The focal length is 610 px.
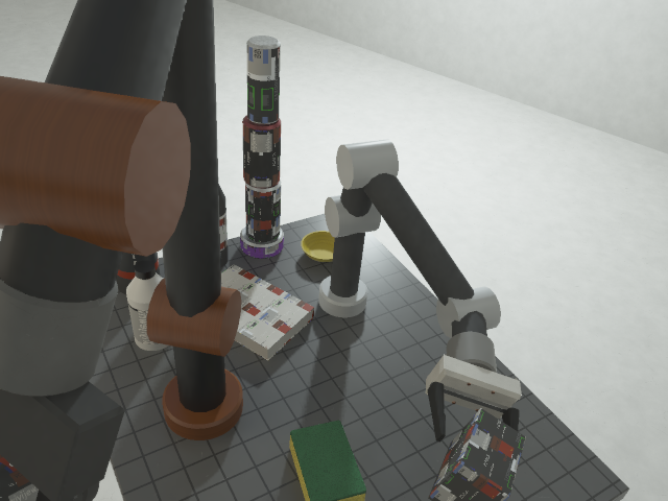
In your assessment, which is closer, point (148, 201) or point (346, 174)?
point (148, 201)

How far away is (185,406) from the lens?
33.32 inches

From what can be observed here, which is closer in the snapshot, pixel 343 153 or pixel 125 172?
pixel 125 172

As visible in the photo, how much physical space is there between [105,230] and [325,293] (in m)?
0.760

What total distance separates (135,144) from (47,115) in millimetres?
49

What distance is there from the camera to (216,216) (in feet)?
2.234

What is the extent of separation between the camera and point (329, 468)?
79.1 cm

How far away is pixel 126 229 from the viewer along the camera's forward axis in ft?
1.010

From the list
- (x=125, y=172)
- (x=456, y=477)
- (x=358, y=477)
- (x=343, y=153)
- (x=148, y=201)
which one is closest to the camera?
(x=125, y=172)

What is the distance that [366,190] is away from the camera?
2.898 feet

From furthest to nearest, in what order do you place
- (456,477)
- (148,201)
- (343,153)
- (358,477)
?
(343,153)
(358,477)
(456,477)
(148,201)

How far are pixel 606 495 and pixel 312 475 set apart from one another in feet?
1.336

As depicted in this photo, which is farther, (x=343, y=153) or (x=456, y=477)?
(x=343, y=153)

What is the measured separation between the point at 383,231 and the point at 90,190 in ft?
6.852

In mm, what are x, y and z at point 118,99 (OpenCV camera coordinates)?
(-113, -79, 318)

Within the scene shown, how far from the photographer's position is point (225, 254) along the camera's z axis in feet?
3.752

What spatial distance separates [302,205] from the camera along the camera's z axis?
8.088ft

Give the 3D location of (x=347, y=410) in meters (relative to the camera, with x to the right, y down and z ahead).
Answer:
(0.020, 0.240, 0.910)

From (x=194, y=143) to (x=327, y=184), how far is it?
6.596 feet

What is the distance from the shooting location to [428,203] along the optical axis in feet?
8.363

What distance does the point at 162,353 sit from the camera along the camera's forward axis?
0.971 metres

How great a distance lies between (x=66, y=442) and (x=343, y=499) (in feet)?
1.606

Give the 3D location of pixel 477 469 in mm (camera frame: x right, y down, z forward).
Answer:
(156, 237, 658)
